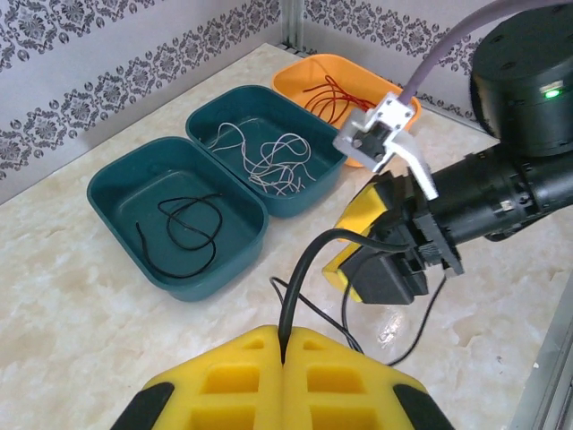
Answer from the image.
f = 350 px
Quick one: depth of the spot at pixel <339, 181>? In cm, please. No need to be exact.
around 55 cm
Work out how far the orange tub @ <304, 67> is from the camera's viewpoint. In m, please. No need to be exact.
around 0.66 m
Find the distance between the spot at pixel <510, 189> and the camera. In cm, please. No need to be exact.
around 22 cm
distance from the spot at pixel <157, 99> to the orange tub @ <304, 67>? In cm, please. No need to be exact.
around 29 cm
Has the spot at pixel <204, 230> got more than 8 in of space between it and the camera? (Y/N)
Y
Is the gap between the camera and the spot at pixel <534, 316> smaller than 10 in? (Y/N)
N
